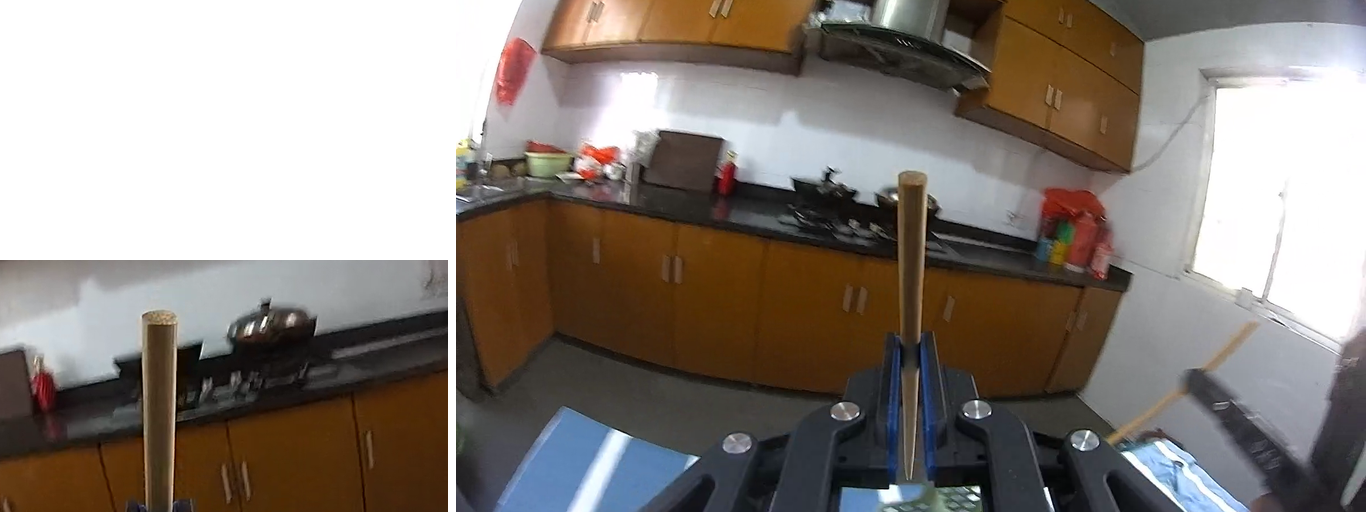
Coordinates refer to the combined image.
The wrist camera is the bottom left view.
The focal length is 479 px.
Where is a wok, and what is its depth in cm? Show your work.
Location: (273, 325)
Edge pixels: (227, 332), (313, 316)
Size in the image = sqrt((313 - 227)^2 + (332 - 316)^2) = 87 px
Actual size ≈ 29.6 cm
Depth = focal length * actual size / size in the image = 479 * 29.6 / 87 = 163.0 cm
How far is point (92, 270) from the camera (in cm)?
194.0
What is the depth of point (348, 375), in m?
1.372
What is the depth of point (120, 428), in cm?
141.6
